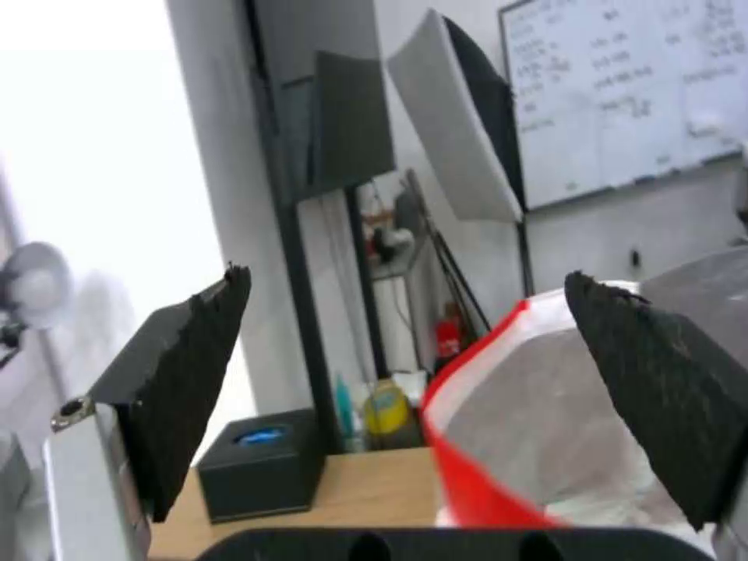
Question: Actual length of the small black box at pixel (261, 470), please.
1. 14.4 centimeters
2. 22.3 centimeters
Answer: 2. 22.3 centimeters

